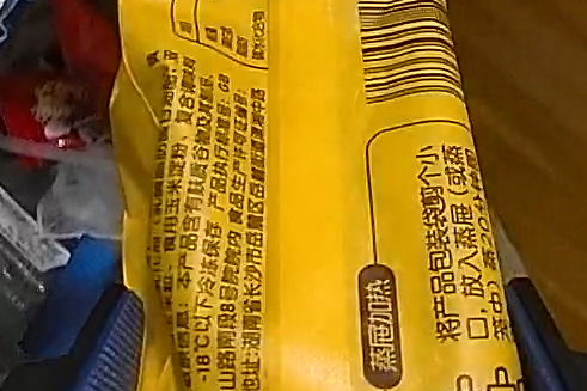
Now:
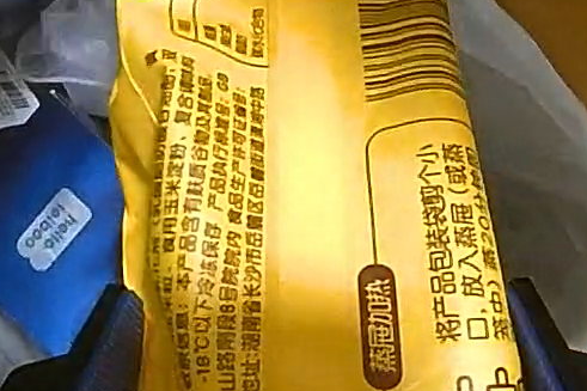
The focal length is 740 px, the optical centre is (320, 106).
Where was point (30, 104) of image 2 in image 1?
[64, 253]
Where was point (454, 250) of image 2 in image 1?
moved
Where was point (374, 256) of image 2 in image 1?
moved
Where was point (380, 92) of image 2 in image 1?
moved
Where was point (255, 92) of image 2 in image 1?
moved
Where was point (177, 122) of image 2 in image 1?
moved
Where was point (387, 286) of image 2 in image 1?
moved
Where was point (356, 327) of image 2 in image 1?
moved
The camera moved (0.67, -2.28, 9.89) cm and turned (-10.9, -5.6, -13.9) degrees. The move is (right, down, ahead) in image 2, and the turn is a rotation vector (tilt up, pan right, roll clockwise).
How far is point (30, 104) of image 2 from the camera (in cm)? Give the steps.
In image 1: (64, 253)
Lens distortion: too large to triangulate
Depth by eye ≈ 21.7 cm
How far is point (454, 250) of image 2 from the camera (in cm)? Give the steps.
In image 1: it moved, so can't triangulate
Depth by eye ≈ 9.8 cm
